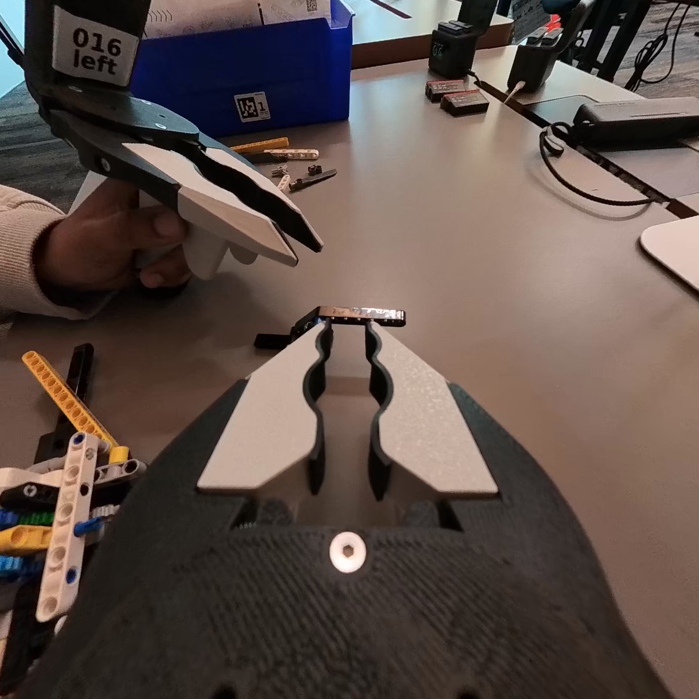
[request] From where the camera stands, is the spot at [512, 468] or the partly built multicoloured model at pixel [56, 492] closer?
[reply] The spot at [512, 468].
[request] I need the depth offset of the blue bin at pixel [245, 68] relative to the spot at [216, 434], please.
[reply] 281 mm.
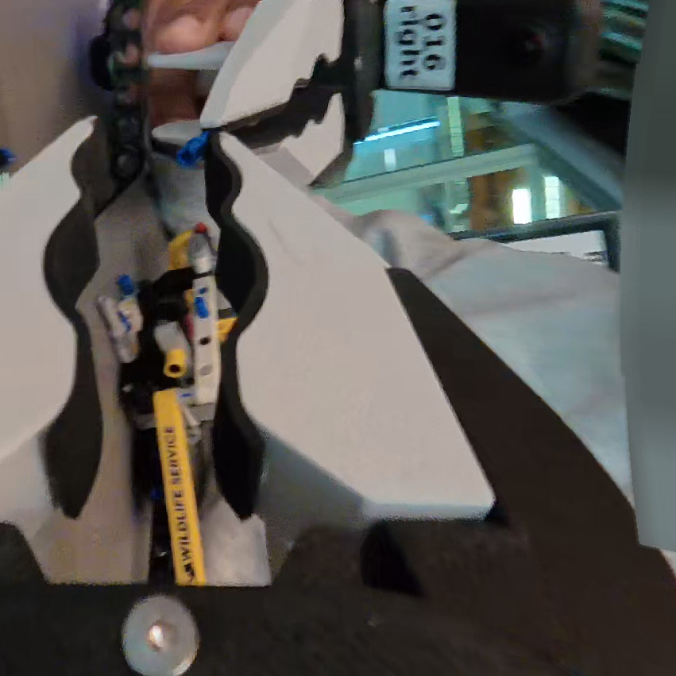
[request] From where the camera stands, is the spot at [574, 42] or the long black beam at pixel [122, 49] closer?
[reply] The long black beam at pixel [122, 49].
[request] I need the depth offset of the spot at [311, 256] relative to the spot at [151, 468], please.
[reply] -160 mm.
